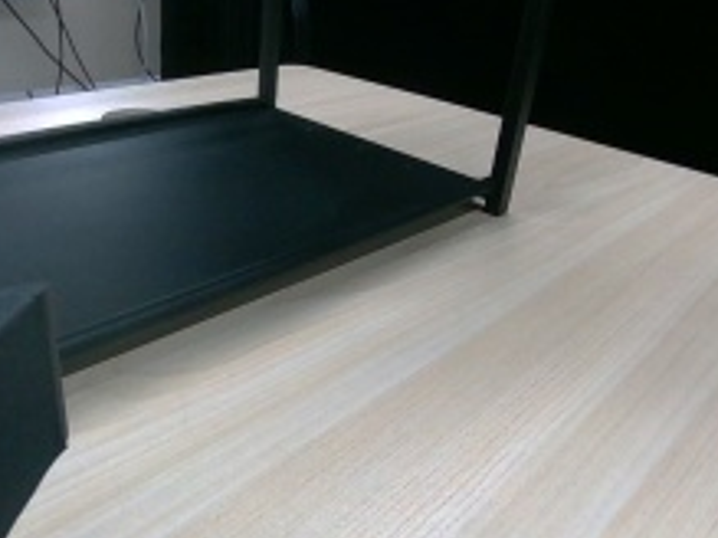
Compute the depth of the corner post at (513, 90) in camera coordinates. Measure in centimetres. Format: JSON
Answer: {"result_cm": 35.3}
